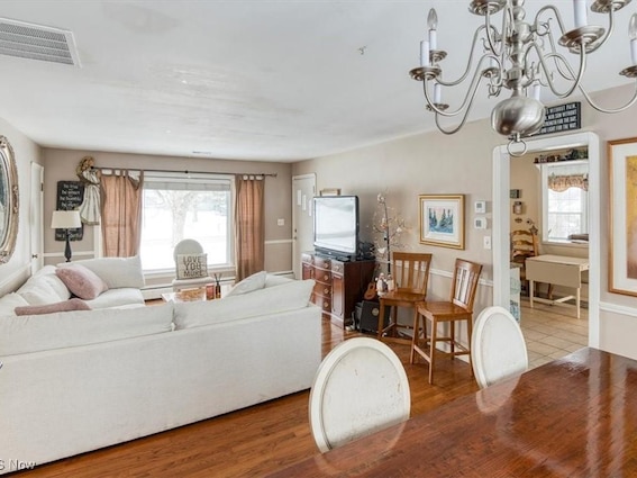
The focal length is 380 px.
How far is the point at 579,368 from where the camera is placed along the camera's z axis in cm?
167

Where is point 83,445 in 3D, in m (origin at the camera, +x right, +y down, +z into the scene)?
(-1.40, 1.23, 2.30)

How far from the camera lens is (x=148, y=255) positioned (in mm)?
6207

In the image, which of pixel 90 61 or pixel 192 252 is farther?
pixel 192 252

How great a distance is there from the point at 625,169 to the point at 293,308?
2.54 m

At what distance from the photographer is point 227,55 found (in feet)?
6.84

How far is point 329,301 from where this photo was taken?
500cm

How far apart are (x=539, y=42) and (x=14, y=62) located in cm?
295

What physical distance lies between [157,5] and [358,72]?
1.18m

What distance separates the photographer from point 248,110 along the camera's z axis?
10.6 ft

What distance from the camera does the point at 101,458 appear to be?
230 cm

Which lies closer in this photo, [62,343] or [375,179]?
[62,343]

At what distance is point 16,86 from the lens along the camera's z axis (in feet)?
8.69

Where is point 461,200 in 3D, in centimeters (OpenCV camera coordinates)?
(141, -38, 366)

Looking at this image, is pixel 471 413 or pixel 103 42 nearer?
pixel 471 413

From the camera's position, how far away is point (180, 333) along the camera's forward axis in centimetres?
257

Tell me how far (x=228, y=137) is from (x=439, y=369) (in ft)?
11.1

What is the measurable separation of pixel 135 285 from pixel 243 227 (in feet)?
6.85

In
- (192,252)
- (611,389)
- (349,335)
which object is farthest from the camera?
(192,252)

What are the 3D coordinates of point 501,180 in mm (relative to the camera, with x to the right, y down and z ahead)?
(1628, -518, 3284)

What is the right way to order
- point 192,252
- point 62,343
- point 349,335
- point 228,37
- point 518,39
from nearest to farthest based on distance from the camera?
point 518,39, point 228,37, point 62,343, point 349,335, point 192,252

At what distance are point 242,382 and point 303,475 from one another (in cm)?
183

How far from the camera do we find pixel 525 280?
5863 mm
